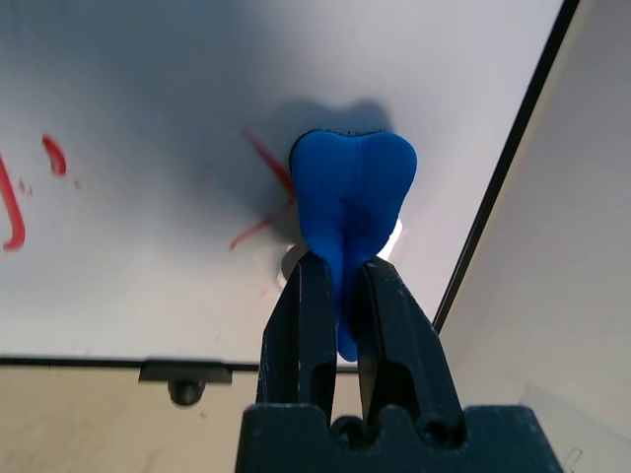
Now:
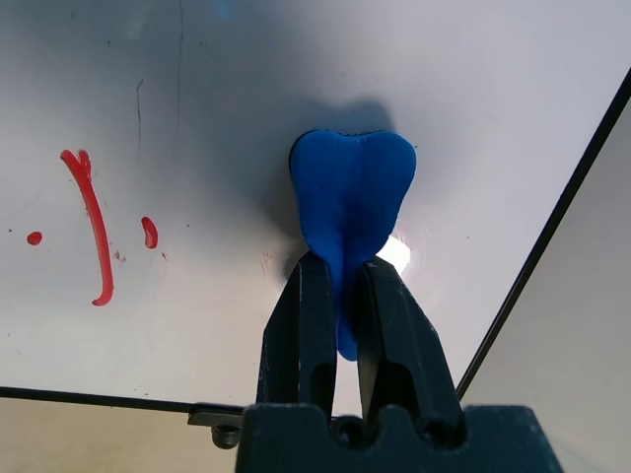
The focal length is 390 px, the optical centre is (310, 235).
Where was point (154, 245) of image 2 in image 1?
[65, 174]
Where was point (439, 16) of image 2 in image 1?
out of view
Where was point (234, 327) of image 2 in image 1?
[174, 267]
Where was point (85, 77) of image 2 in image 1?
out of view
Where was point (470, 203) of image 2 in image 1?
[422, 99]
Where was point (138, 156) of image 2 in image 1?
[24, 61]
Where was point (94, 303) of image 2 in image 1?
[5, 247]
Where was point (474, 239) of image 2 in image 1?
[432, 144]
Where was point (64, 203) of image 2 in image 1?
out of view
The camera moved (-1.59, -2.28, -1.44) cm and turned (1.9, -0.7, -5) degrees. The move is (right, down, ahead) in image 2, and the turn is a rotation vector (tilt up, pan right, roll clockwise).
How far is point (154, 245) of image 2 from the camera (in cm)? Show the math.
Match in image 1: (65, 174)
Lens distortion: small
With the camera's turn undone = (65, 174) rotated by (-1.9, 0.7, 5) degrees = (78, 167)
Disparity in y = 167 - 245 = -78 px
Pixels from centre = 167 - 235 = -68 px
Depth = (focal length · move down - pixels from centre · move ahead) / disparity = (390 · (-2.28) - (-68) · (-1.44)) / (-78) = (-889.2 - 97.92) / (-78) = -987.12 / (-78) = 12.7 cm
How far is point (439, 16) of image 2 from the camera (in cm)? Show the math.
Match in image 1: out of view, so can't triangulate
Depth by eye ≈ 10.5 cm
